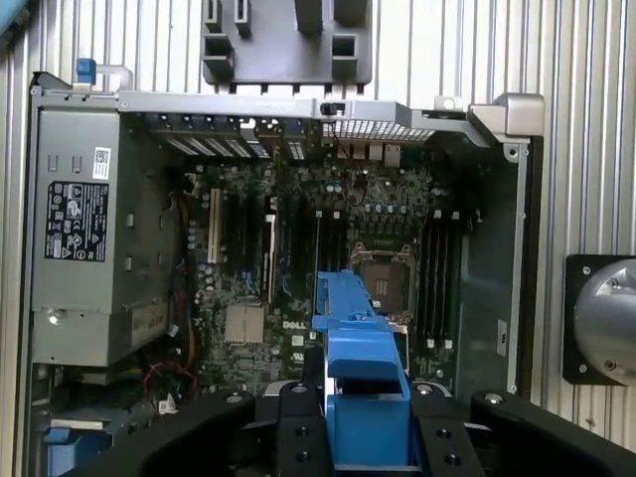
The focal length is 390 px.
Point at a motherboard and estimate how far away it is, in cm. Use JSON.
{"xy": [272, 224], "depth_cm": 39.0}
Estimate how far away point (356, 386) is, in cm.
10.4
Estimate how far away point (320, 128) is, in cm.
37.8
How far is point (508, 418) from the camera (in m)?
0.093
